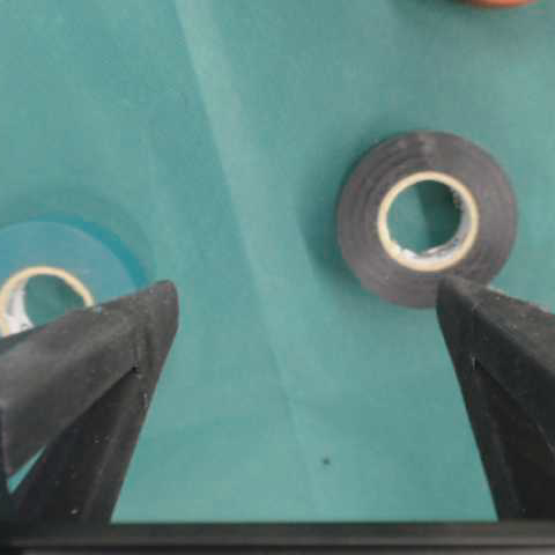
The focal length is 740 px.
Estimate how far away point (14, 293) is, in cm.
28.2
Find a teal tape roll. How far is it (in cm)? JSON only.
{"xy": [69, 249], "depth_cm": 27.3}
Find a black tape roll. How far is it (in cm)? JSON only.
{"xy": [404, 276], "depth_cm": 27.5}
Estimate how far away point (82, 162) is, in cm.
28.4
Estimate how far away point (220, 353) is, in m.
0.30
